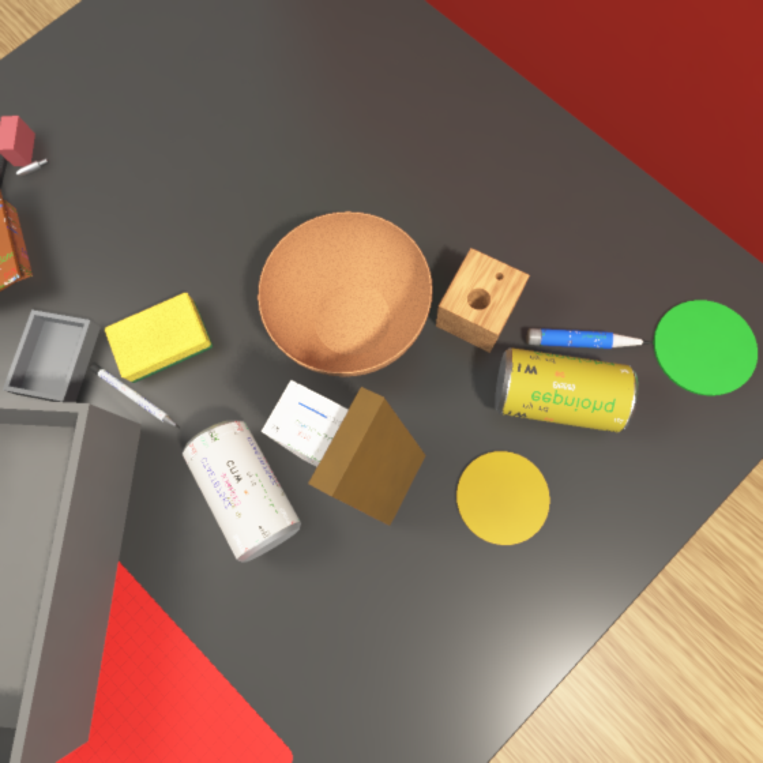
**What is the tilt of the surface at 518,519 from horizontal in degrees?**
0 deg

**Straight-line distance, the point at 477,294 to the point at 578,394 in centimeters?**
14 centimetres

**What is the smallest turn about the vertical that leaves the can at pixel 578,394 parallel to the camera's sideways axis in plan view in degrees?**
10 deg

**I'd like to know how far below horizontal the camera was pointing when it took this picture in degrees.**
75 deg

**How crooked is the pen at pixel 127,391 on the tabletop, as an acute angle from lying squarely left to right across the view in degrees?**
34 deg

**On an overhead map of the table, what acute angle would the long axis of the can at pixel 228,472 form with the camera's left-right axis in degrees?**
58 deg

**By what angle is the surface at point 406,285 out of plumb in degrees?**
34 deg

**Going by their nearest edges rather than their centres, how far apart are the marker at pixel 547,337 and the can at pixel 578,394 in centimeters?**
2 centimetres

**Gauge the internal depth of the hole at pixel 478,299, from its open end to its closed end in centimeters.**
3 centimetres

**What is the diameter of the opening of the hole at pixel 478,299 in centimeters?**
2 centimetres

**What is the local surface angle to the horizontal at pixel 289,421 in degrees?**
0 deg

